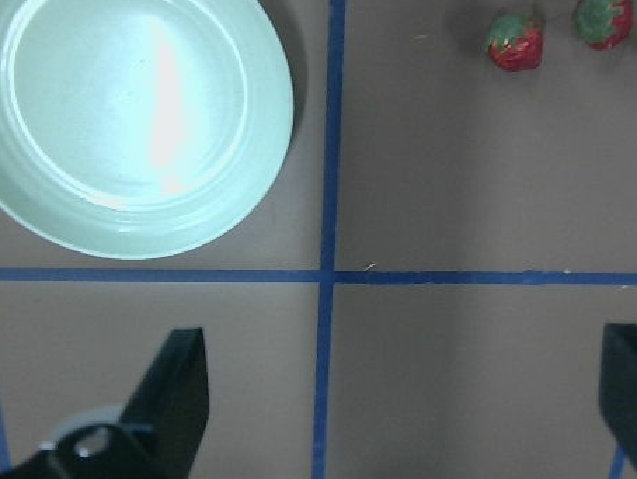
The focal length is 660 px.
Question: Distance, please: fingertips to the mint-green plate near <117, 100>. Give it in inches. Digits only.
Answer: 11.4

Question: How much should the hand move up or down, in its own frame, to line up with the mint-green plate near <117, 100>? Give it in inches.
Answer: up by 1.4

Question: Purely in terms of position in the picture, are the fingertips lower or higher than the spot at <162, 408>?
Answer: higher

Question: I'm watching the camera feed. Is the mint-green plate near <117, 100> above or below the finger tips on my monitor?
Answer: above

